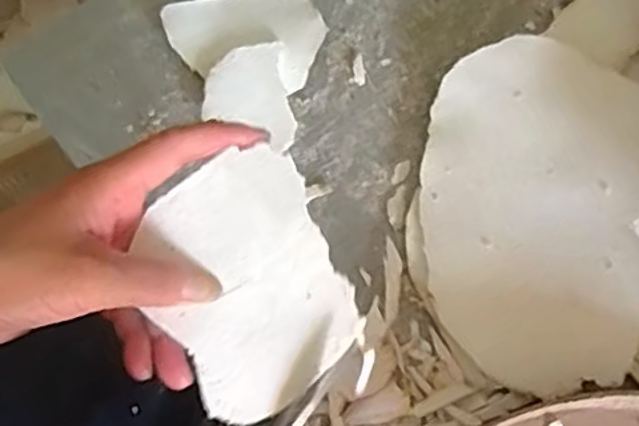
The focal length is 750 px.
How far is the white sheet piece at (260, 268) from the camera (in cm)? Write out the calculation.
Edge pixels: (187, 175), (305, 393)
Real size ≈ 11.1 cm
Apparent size = sqrt((305 - 187)^2 + (393 - 175)^2) = 248 px
Distance from the camera = focal length * real size / apparent size = 750 * 11.1 / 248 = 33.6 cm
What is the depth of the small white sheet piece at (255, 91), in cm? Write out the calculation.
Edge pixels: (278, 42), (278, 151)
Real size ≈ 6.7 cm
Apparent size = 151 - 42 = 109 px
Distance from the camera = focal length * real size / apparent size = 750 * 6.7 / 109 = 46.1 cm
